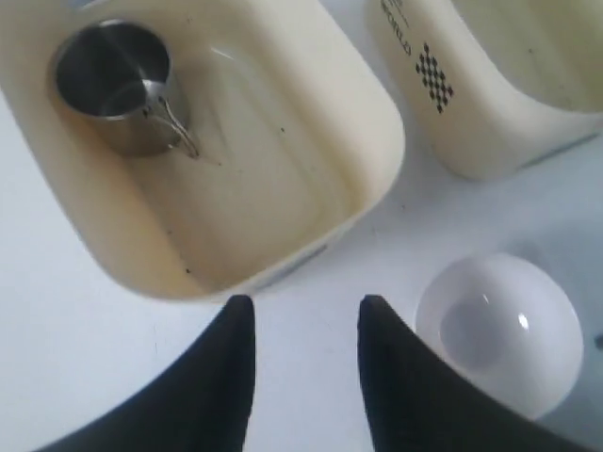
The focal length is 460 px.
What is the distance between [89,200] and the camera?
28.0cm

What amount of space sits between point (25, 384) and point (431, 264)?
1.056ft

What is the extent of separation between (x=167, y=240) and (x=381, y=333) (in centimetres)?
29.0

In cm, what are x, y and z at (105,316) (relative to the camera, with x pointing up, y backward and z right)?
(-8.7, -36.1, -15.1)

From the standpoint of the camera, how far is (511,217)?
39.5 cm

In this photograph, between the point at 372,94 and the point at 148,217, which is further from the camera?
the point at 148,217

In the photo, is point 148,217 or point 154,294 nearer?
point 154,294

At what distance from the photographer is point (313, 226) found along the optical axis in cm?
37.9

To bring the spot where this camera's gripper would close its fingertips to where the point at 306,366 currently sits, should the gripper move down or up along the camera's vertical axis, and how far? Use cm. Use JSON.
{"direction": "down", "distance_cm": 9.1}

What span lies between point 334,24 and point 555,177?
0.847ft

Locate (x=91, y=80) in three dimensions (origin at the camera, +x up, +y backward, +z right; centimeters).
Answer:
(9.5, -35.7, -15.9)

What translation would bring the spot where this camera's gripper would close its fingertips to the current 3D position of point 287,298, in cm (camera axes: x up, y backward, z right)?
(-4.2, -25.0, -1.2)

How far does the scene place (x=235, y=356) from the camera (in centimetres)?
10.1

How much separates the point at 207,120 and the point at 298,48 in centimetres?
12.0

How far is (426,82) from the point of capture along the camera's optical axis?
364 millimetres

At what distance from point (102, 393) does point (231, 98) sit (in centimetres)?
25.5

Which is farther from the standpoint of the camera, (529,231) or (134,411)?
(529,231)

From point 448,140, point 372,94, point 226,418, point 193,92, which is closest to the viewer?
point 226,418

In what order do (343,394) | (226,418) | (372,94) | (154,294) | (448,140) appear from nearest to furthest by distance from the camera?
1. (226,418)
2. (154,294)
3. (372,94)
4. (343,394)
5. (448,140)

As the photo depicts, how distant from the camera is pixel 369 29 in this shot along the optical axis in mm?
443

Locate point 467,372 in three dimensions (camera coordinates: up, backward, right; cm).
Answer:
(-2.9, -8.1, 2.9)

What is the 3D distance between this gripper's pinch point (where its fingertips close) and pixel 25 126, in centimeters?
22.6

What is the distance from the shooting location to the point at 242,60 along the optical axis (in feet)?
1.35

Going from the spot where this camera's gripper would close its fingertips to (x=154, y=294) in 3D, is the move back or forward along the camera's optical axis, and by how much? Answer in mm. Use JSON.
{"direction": "forward", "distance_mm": 120}

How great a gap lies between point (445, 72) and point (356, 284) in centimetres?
17.4

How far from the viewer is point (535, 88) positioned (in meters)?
0.43

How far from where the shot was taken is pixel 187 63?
1.356 ft
